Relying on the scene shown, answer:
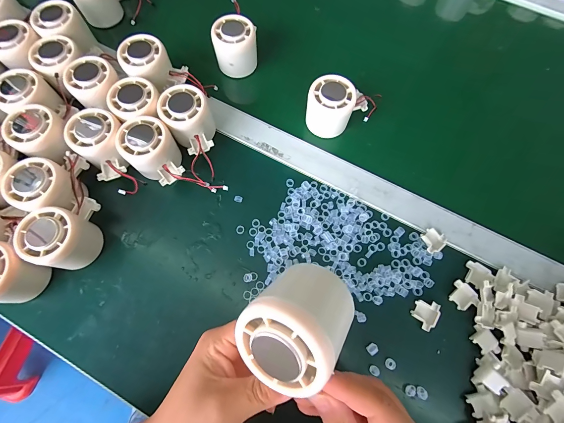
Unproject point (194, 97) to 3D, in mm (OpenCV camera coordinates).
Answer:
(-99, -129, 325)

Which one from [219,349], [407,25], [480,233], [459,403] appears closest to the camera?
[219,349]

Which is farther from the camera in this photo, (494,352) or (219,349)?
(494,352)

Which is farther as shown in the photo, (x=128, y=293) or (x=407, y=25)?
(x=407, y=25)

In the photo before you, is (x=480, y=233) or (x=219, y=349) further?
(x=480, y=233)

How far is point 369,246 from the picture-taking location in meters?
0.328

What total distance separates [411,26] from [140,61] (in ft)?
1.726

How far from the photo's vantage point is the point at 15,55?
1.125ft

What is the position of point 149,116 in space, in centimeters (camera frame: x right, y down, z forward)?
(-14.6, -10.5, 31.8)

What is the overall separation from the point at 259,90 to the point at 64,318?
572 millimetres

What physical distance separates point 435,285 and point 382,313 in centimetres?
6.9

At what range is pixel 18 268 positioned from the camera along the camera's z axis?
0.875 ft

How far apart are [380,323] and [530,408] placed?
0.148m

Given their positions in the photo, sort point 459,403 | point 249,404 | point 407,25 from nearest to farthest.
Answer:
point 249,404, point 459,403, point 407,25

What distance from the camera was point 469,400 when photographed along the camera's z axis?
0.279 metres

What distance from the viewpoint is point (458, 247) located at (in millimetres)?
330

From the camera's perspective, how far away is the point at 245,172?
35.7cm

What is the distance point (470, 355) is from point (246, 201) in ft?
0.947

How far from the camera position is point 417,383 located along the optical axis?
0.944 feet

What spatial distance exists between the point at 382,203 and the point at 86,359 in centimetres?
35.7

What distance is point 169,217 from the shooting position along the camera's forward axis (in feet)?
1.113

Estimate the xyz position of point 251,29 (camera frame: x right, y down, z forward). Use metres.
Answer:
(-0.039, -0.232, 0.369)

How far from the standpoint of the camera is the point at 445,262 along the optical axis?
1.053 feet
